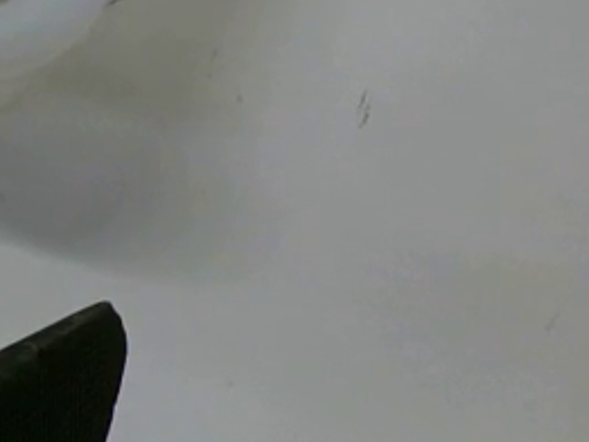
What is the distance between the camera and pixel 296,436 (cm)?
Maybe 36.0 cm.
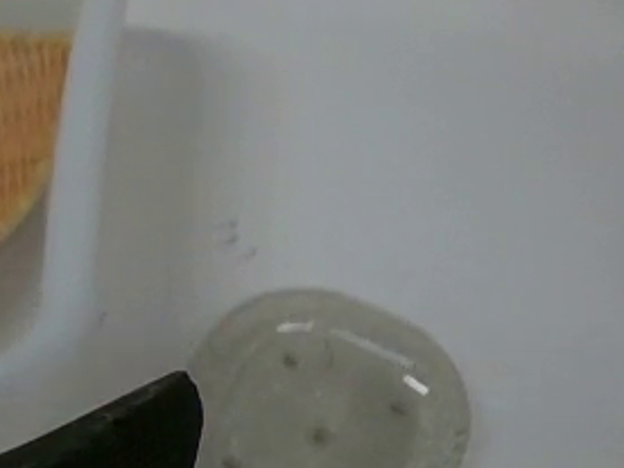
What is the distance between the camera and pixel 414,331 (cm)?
Maybe 50.0 cm.
